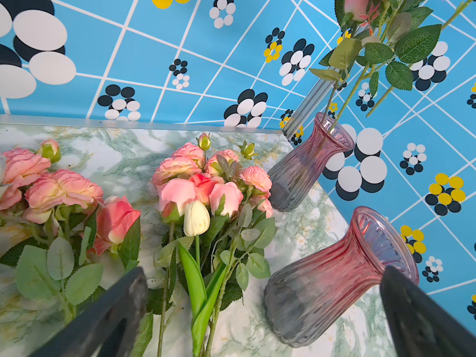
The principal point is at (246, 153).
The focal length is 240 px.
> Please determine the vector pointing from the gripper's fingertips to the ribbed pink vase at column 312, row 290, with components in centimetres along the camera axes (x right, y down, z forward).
(7.3, 13.6, 22.8)
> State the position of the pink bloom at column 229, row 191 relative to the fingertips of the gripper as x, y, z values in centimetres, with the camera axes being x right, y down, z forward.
(-4.7, 2.2, 29.4)
